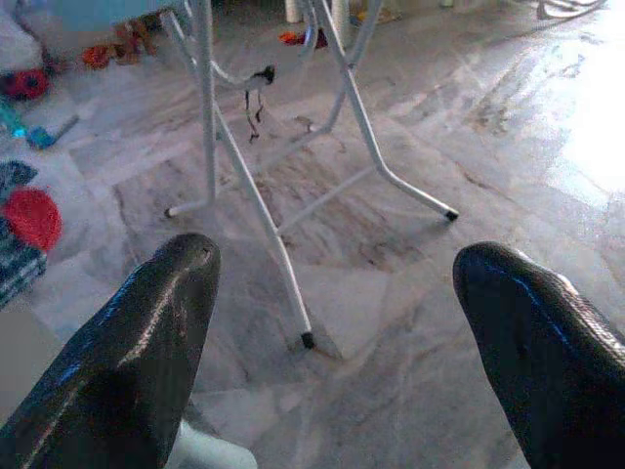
Comparing the spot at (392,435) with the spot at (501,132), the object at greater depth is the spot at (501,132).
As far as I can tell, the spot at (565,88) is 131 cm from the camera.
Taking depth into account, the spot at (565,88) and the spot at (365,31) are 91 cm apart.
From the viewpoint of this photo, the spot at (357,106) is 89 cm away.
